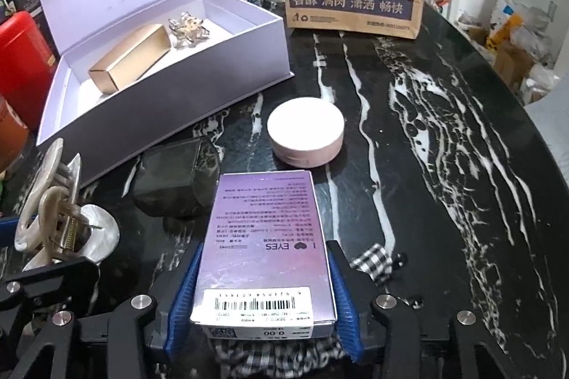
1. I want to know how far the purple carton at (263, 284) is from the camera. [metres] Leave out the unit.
0.095
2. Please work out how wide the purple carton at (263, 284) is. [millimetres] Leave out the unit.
48
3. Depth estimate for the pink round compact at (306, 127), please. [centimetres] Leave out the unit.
17.5
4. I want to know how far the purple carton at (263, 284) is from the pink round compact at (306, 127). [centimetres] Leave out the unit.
10.8
